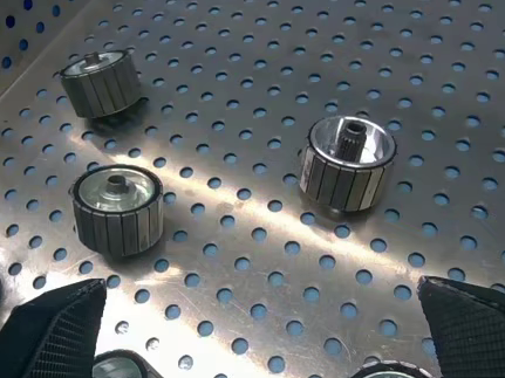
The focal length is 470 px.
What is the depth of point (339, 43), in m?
0.263
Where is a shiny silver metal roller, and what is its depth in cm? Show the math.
Location: (349, 152)
Opposite edges: (330, 206), (361, 118)
Span in pixels = √((361 − 330)² + (206 − 118)²) = 93 px
Actual span ≈ 3.9 cm
Distance from the camera = focal length × actual span / span in pixels = 470 × 3.9 / 93 = 19.7 cm
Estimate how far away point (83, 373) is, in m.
0.090
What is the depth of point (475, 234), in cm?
19.8
